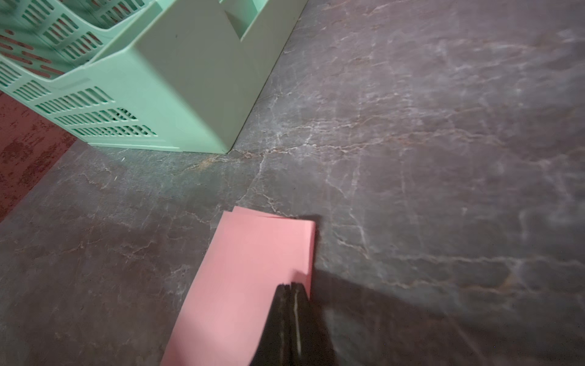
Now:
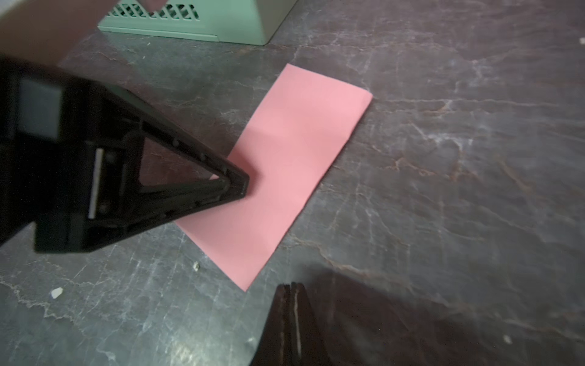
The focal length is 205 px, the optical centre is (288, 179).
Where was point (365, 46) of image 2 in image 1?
[349, 144]
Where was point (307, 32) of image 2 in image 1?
[275, 128]
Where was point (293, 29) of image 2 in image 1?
[260, 126]
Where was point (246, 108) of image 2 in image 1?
[199, 264]
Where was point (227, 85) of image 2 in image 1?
[183, 221]
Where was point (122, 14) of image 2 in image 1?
[99, 133]
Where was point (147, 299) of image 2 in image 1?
out of view
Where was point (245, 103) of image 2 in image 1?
[199, 254]
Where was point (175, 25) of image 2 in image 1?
[141, 140]
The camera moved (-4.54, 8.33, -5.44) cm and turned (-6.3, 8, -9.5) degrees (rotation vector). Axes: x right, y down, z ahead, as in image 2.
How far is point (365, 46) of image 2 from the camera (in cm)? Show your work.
Match in image 1: (349, 144)
Lens distortion: small, but non-square pixels can throw off triangulation
Depth ≈ 18.8 cm
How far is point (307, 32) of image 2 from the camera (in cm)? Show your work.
Match in image 1: (275, 128)
Lens distortion: small, but non-square pixels can throw off triangulation
Depth ≈ 21.5 cm
